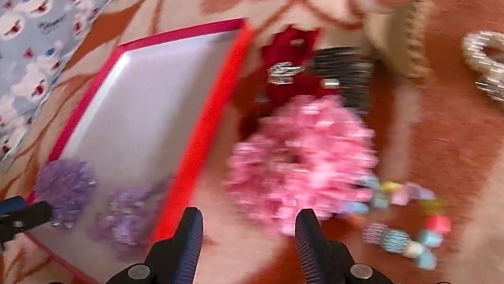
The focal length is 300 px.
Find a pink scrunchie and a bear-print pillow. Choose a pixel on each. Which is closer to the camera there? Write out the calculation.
Pink scrunchie: at (307, 157), depth ≈ 16.9 cm
Bear-print pillow: at (5, 40), depth ≈ 38.7 cm
Depths: 16.9 < 38.7
Closer: pink scrunchie
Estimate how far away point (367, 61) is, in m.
0.255
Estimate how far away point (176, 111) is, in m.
0.295
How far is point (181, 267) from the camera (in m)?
0.085
